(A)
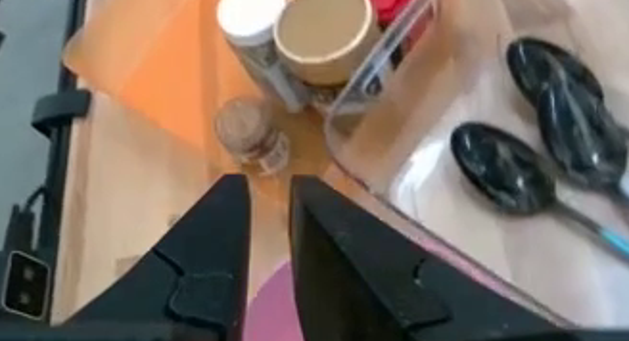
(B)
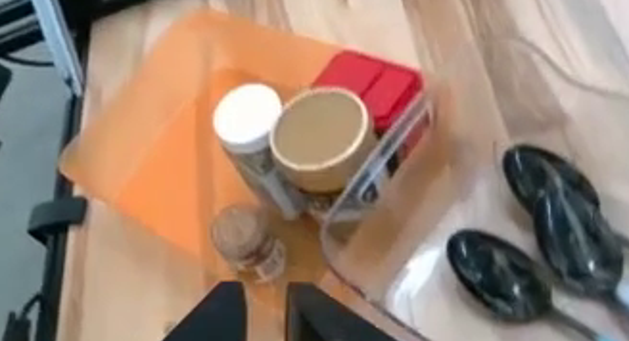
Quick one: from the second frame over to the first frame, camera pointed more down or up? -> Down
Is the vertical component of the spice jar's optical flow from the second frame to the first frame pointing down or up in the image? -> Up
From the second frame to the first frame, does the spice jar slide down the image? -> No
